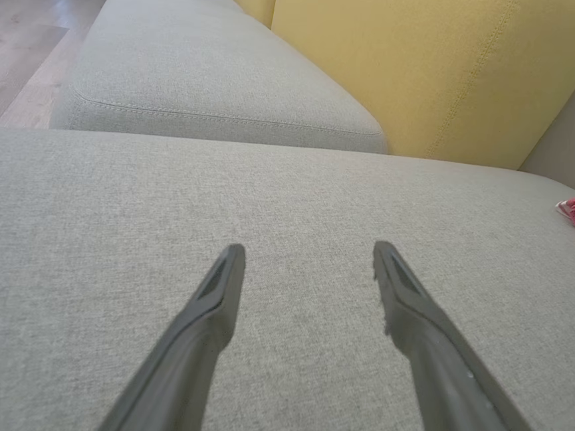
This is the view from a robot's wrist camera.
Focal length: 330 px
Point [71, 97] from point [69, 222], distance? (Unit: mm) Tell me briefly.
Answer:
Just about 351 millimetres.
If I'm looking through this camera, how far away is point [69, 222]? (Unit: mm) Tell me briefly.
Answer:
The camera is 191 millimetres from point [69, 222].
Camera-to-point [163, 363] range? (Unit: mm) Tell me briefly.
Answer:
65 millimetres, roughly.
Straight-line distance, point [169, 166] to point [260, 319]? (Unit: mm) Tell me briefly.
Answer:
Just about 162 millimetres.
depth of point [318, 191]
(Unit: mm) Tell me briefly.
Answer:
Close to 280 millimetres.
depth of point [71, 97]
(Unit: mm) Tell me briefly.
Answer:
Looks like 453 millimetres.
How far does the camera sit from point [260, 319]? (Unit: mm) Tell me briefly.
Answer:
It's 163 millimetres away.
